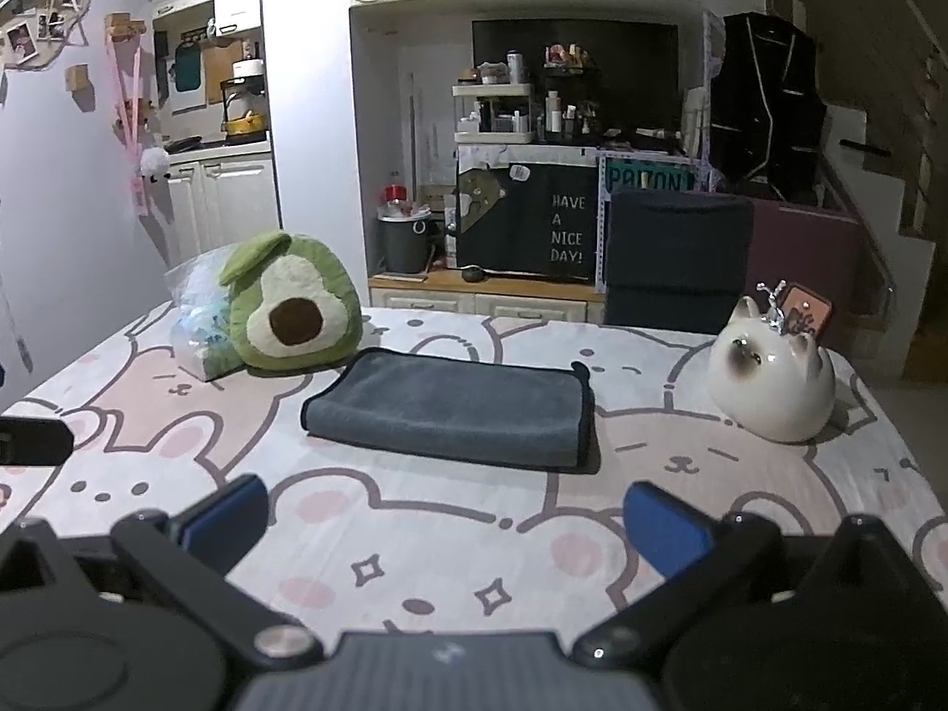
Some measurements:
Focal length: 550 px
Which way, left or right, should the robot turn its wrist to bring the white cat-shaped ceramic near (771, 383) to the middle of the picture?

Right

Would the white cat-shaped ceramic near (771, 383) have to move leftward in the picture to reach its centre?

Yes

